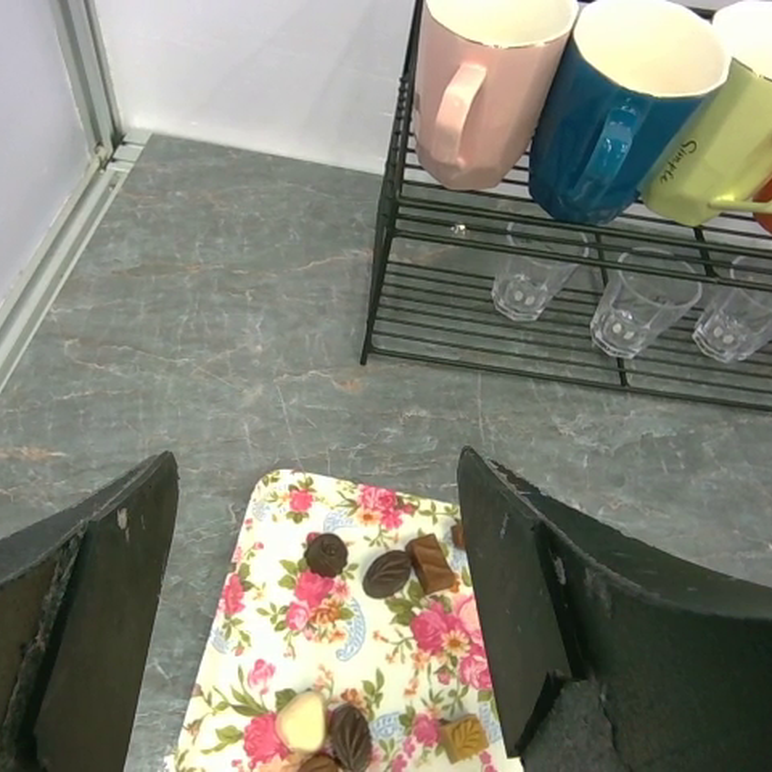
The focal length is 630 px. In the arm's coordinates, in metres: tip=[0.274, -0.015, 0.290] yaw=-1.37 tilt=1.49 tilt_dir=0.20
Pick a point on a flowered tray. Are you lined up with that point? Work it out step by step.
Flowered tray: pixel (402, 658)
Where the gripper would land if it went straight down: (288, 683)
Gap right in the image ≈ 0.069 m
Gap up in the image ≈ 0.015 m
Image right, in the arm's axes = (cos(yaw), sin(yaw)) = (cos(-1.37), sin(-1.37)) = (0.199, -0.980)
Image up, in the arm's axes = (-sin(yaw), cos(yaw)) = (0.980, 0.199)
Move = gap right × image right + gap up × image up = 0.069 × (0.199, -0.980) + 0.015 × (0.980, 0.199) = (0.028, -0.065) m
New position = tip + move = (0.274, -0.015) + (0.028, -0.065) = (0.302, -0.080) m
Distance to move = √(0.028² + (-0.065)²) = 0.071 m
Lined up (within 0.02 m)? 0.071 ≥ 0.02, so no
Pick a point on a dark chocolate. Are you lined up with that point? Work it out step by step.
Dark chocolate: pixel (388, 574)
Where the gripper would land if it went straight down: (288, 683)
Gap right in the image ≈ 0.061 m
Gap up in the image ≈ 0.063 m
Image right, in the arm's axes = (cos(yaw), sin(yaw)) = (cos(-1.37), sin(-1.37)) = (0.199, -0.980)
Image up, in the arm's axes = (-sin(yaw), cos(yaw)) = (0.980, 0.199)
Move = gap right × image right + gap up × image up = 0.061 × (0.199, -0.980) + 0.063 × (0.980, 0.199) = (0.074, -0.047) m
New position = tip + move = (0.274, -0.015) + (0.074, -0.047) = (0.348, -0.062) m
Distance to move = √(0.074² + (-0.047)²) = 0.088 m
Lined up (within 0.02 m)? 0.088 ≥ 0.02, so no
